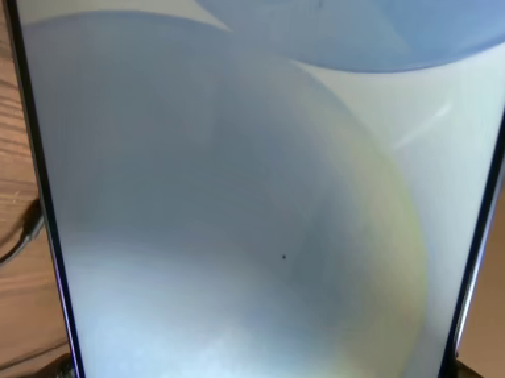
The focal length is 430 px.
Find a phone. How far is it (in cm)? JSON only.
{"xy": [270, 125], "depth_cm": 6.6}
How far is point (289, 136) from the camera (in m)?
0.07
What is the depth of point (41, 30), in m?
0.06
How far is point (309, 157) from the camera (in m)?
0.07
